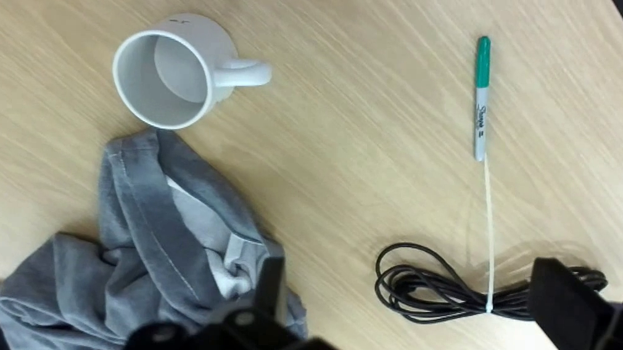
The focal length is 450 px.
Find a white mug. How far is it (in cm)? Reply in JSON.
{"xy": [182, 74], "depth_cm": 49.0}
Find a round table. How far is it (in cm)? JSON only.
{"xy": [342, 154], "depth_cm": 53.7}
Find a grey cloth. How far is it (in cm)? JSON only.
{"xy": [151, 247], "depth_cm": 55.0}
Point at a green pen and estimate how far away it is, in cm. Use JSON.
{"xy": [482, 99], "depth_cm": 49.4}
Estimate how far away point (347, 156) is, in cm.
53.8
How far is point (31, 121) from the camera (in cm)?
54.5
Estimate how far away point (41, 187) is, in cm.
58.9
